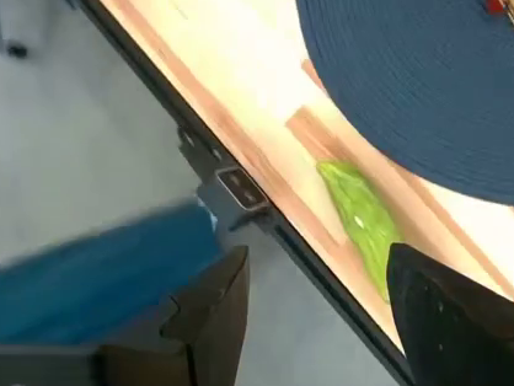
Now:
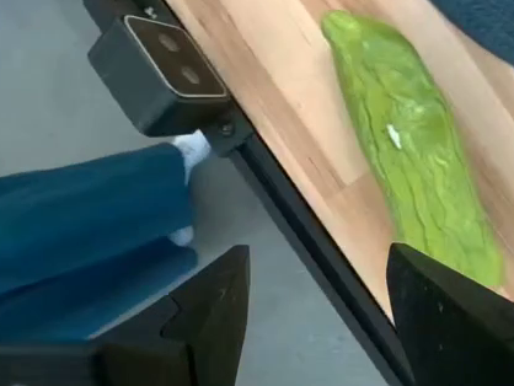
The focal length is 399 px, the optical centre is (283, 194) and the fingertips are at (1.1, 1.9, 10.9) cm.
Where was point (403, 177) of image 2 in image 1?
[366, 242]
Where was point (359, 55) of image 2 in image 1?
[337, 183]
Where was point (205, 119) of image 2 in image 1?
[256, 215]
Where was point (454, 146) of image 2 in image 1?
[390, 226]
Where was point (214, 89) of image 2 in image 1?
[261, 199]
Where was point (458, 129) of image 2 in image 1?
[393, 216]
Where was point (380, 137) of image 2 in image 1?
[352, 222]
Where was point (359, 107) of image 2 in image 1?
[340, 207]
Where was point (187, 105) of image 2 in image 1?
[250, 212]
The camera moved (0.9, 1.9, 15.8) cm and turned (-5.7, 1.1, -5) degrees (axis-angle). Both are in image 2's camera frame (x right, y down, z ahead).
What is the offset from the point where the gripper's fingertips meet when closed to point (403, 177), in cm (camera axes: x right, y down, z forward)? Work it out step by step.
In image 1: (366, 242)
Lens distortion: small
Without the rotation = (366, 242) rotated by (5.7, -1.1, 5) degrees = (355, 209)
Disparity in x = 355 − 403 = -48 px
Pixels from centre = 355 − 283 = 72 px
Depth = (focal length × move right − pixels from centre × move ahead) / disparity = (399 × 0.9 − 72 × 15.8) / (-48) = (359.1 − 1137.6) / (-48) = -778.5 / (-48) = 16.2 cm
Right of the camera = (x − centre x) × depth / focal length = (403 − 283) × 16.2 / 399 = 4.9 cm
Down from the camera = (y − centre y) × depth / focal length = (177 − 194) × 16.2 / 399 = -0.7 cm
From the fingertips = (right, down, depth) − fingertips = (4.9, -0.7, 16.2) − (1.1, 1.9, 10.9) = (3.8, -2.6, 5.3) cm
Would the fingertips close on that exact spot? no
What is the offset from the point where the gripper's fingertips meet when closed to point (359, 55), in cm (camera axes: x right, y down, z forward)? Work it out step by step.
In image 1: (337, 183)
Lens distortion: small
Without the rotation = (337, 183) rotated by (5.7, -1.1, 5) degrees = (332, 148)
Disparity in y = 148 − 55 = 93 px
Pixels from centre = 148 − 194 = -46 px
Depth = (focal length × move down − pixels from centre × move ahead) / disparity = (399 × 1.9 − (-46) × 15.8) / 93 = (758.1 − (-726.8)) / 93 = 1484.9 / 93 = 16.0 cm
Right of the camera = (x − centre x) × depth / focal length = (359 − 283) × 16.0 / 399 = 3.0 cm
Down from the camera = (y − centre y) × depth / focal length = (55 − 194) × 16.0 / 399 = -5.6 cm
From the fingertips = (right, down, depth) − fingertips = (3.0, -5.6, 16.0) − (1.1, 1.9, 10.9) = (1.9, -7.5, 5.1) cm
Would the fingertips close on that exact spot? no
